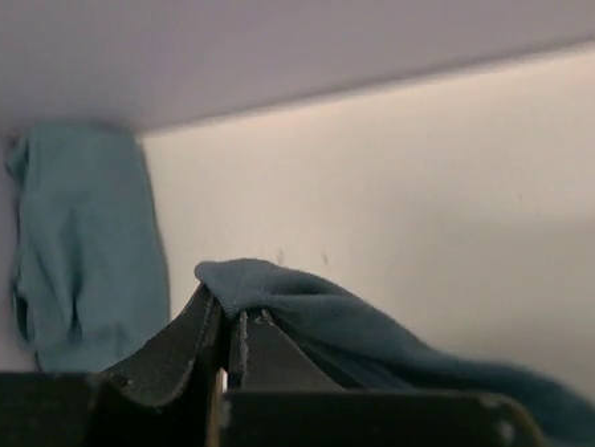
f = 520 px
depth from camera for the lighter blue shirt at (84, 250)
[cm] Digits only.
51.1
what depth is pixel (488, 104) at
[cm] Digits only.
55.0
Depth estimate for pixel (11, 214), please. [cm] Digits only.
52.1
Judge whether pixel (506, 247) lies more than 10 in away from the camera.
yes
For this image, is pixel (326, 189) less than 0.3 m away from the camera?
no
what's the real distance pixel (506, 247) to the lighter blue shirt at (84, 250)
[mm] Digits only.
416
